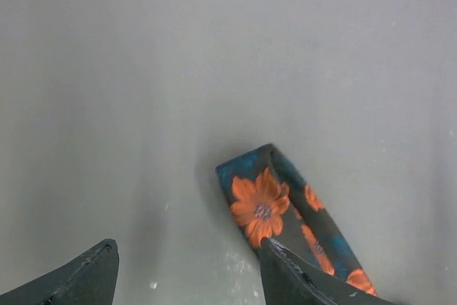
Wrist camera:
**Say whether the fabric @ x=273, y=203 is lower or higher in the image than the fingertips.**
Higher.

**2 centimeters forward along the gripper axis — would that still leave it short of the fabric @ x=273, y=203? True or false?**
True.

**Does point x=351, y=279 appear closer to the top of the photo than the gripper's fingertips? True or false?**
False.

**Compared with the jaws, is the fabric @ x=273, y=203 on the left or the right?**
Right.

